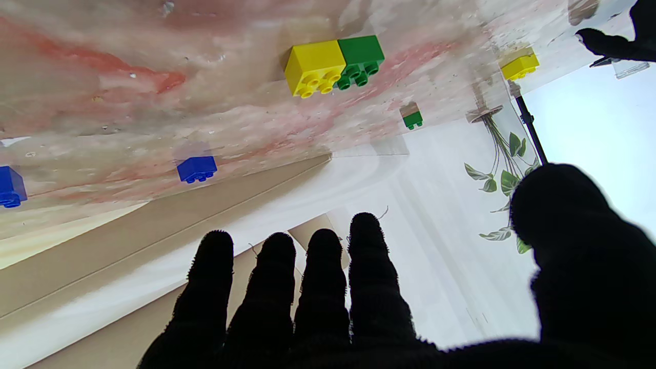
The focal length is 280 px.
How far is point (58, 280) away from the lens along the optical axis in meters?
0.379

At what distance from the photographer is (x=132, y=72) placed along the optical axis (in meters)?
0.146

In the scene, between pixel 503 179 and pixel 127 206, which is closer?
pixel 127 206

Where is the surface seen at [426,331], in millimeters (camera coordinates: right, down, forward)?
(241, 330, 623)

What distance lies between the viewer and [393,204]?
68.4cm

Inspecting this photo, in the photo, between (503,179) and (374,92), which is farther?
(503,179)

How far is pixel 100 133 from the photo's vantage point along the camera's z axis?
19.4 cm

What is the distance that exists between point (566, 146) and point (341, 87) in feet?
3.784

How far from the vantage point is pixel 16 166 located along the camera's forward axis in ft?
0.648

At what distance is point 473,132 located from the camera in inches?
35.06

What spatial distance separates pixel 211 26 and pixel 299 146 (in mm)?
322

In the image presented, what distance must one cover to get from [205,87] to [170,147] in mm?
107

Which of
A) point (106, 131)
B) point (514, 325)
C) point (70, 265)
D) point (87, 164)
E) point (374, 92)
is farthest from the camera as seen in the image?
point (514, 325)

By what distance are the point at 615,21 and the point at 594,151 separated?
0.816 meters

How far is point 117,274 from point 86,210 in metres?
0.105

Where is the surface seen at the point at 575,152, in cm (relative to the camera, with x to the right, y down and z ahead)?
(89.9, -10.9, 96.8)

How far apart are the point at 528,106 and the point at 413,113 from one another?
2.608 ft

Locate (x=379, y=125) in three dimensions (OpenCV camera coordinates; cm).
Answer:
(11.0, -10.7, 51.3)

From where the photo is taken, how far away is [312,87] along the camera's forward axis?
19.5cm

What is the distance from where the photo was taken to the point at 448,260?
0.711 metres

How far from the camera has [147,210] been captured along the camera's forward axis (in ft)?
1.455

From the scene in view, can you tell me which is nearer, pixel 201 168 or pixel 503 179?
pixel 201 168

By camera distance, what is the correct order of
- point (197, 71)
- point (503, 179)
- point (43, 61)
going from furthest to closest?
point (503, 179) → point (197, 71) → point (43, 61)
